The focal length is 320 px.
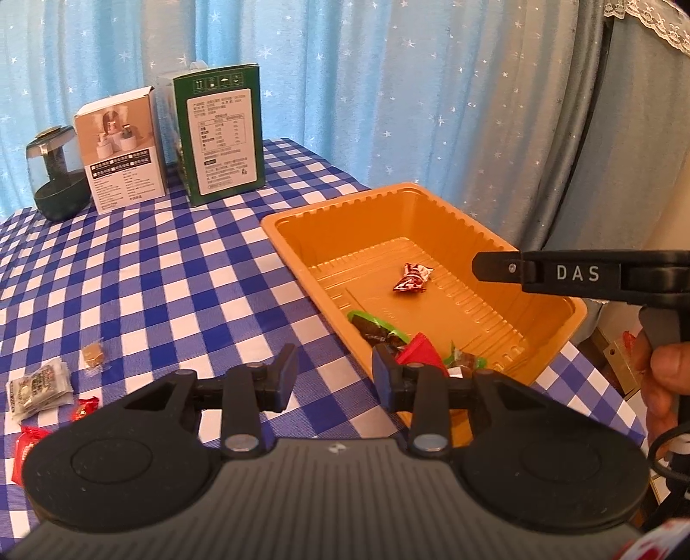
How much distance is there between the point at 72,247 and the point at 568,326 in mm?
623

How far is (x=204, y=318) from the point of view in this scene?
0.30m

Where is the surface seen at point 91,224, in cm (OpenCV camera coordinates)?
(-40.4, -7.9, 41.5)

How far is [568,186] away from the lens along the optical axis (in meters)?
0.92

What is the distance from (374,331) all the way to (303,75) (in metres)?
0.65

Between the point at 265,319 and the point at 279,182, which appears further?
the point at 279,182

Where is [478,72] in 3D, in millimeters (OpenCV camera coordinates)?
(423, -595, 753)

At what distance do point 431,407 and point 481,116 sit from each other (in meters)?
1.07

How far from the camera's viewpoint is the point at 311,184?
515 mm

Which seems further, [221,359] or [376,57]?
[376,57]

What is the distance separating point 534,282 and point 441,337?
175 millimetres

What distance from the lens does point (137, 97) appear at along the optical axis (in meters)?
0.37

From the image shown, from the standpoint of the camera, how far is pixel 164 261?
353 mm

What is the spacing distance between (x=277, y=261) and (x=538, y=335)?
0.29 m

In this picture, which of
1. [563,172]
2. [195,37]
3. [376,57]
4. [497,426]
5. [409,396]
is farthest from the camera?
[563,172]

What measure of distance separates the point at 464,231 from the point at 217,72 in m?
0.38

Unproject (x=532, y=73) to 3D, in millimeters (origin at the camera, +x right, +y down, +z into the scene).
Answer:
(634, -645, 745)

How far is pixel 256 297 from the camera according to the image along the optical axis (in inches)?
12.73

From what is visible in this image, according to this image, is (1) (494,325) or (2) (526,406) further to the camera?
(1) (494,325)

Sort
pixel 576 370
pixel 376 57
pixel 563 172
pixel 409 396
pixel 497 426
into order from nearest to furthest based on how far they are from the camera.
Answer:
1. pixel 497 426
2. pixel 409 396
3. pixel 576 370
4. pixel 376 57
5. pixel 563 172

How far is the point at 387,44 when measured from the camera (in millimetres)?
645

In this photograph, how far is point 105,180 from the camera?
0.42 metres

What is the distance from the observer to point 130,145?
407 mm
